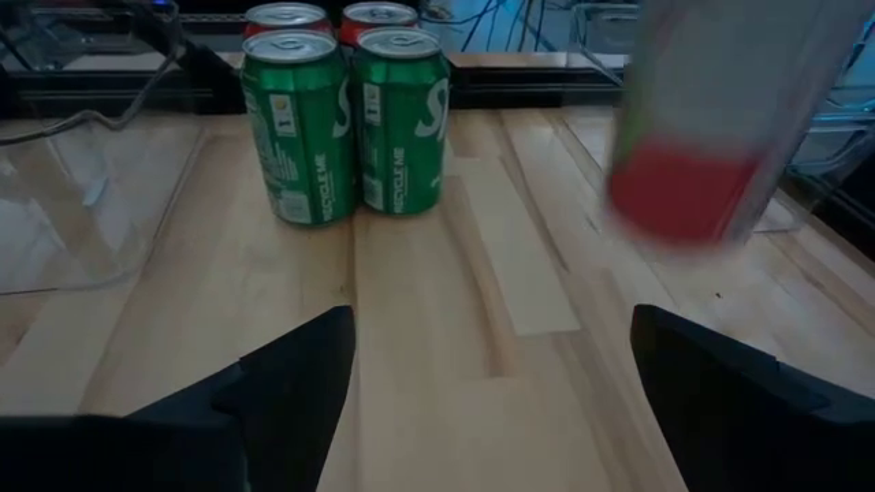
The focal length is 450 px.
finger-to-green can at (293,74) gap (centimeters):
21
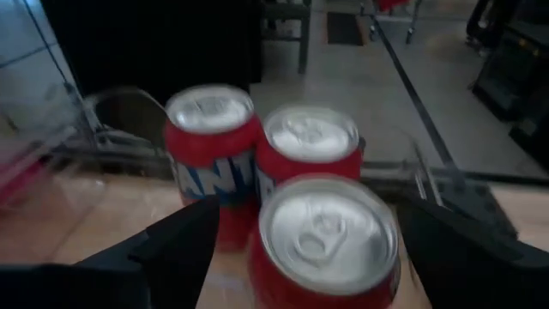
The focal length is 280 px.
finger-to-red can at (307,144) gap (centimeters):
5
